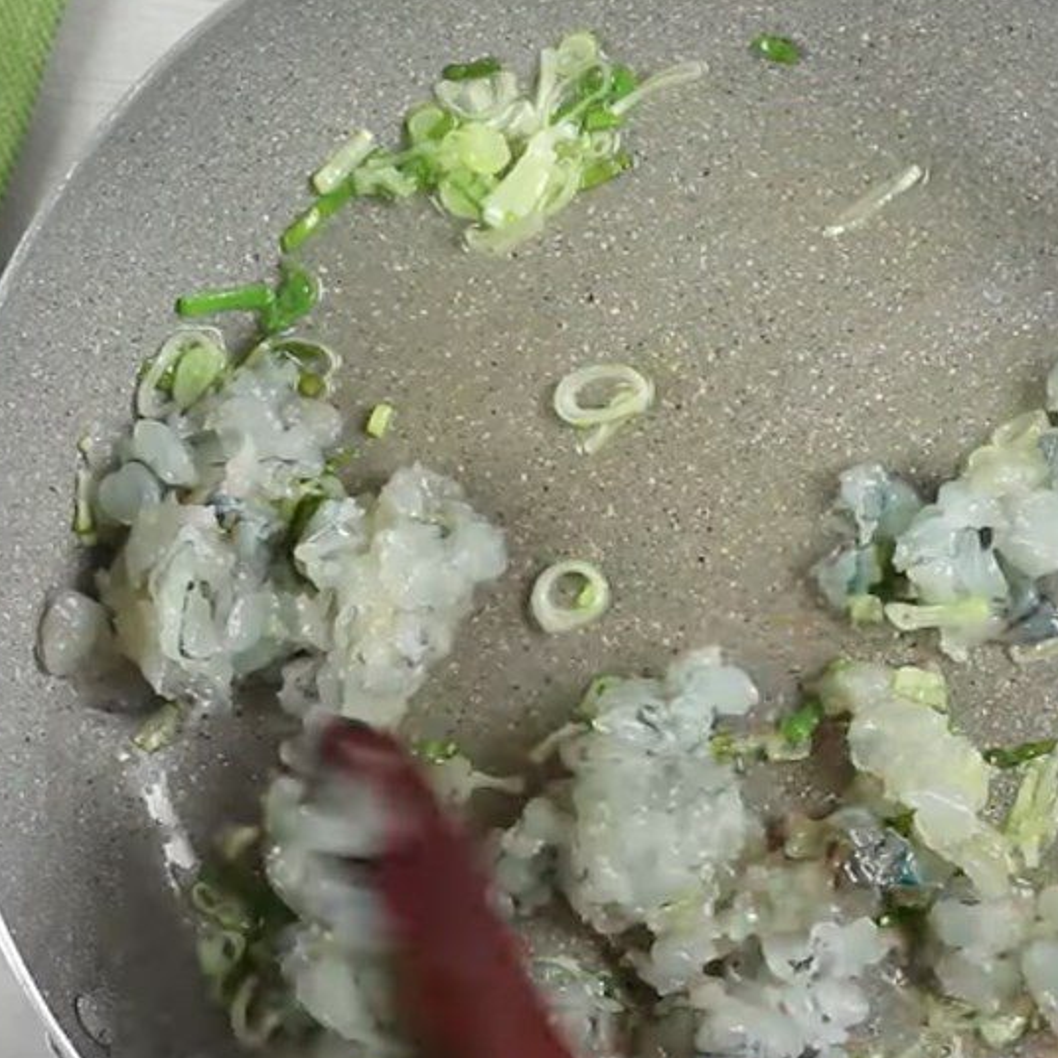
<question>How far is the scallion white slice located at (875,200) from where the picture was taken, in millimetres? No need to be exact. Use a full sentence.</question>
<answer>From the viewpoint of this photo, the scallion white slice located at (875,200) is 612 millimetres away.</answer>
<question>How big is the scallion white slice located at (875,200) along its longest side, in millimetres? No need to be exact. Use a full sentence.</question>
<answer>The estimated length of the scallion white slice located at (875,200) is 26 millimetres.</answer>
